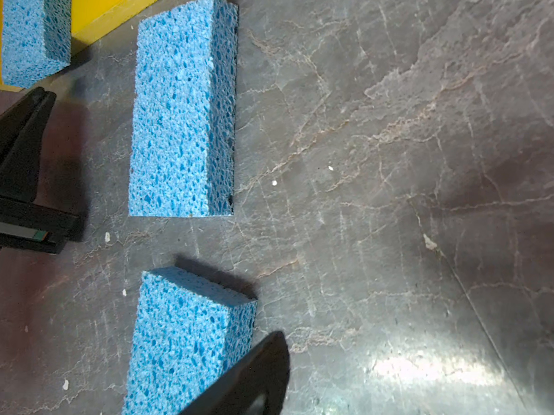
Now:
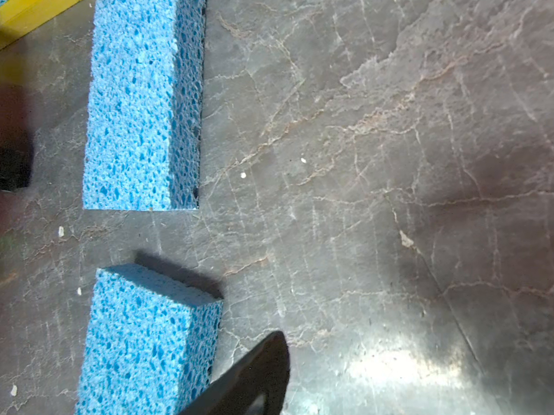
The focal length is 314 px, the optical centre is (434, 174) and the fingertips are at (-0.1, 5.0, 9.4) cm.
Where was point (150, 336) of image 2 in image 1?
[192, 334]
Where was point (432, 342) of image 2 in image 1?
[456, 341]
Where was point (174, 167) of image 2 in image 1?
[211, 176]
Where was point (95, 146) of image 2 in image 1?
[139, 157]
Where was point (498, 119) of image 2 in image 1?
[517, 125]
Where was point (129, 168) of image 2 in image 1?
[170, 178]
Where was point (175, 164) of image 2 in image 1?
[212, 173]
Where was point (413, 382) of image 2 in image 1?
[438, 379]
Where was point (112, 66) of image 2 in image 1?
[154, 83]
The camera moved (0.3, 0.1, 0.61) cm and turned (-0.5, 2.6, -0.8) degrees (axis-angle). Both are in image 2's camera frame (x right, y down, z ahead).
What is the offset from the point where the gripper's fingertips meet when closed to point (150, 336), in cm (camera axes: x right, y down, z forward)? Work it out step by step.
Same point in image 1: (192, 334)
Lens distortion: small
Corrected for the turn = (192, 334) rotated by (0.5, -2.6, 0.8) degrees = (167, 333)
Disparity in x = 167 - 150 = 17 px
Pixels from centre = 167 - 434 = -267 px
Depth = (focal length * move right - pixels from centre * move ahead) / disparity = (314 * 0.3 - (-267) * 0.61) / 17 = (94.2 - (-162.87)) / 17 = 257.07 / 17 = 15.1 cm
Right of the camera ≈ -13.7 cm
Down from the camera ≈ 7.4 cm
Offset = (right, down, depth) - fingertips = (-13.7, 7.4, 15.1) - (-0.1, 5.0, 9.4) = (-13.6, 2.4, 5.7) cm
Between the fingers? no
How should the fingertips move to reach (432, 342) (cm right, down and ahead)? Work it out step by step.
Same point in image 1: (456, 341)
Lens distortion: small
Corrected for the turn = (456, 341) rotated by (0.5, -2.6, 0.8) degrees = (439, 337)
Disparity in x = 439 - 432 = 7 px, too small to triangulate
Estimated depth ≈ 12.2 cm
Right of the camera ≈ -0.1 cm
Down from the camera ≈ 6.2 cm
Offset = (right, down, depth) - fingertips = (-0.1, 6.2, 12.2) - (-0.1, 5.0, 9.4) = (0.0, 1.2, 2.8) cm
Between the fingers? no
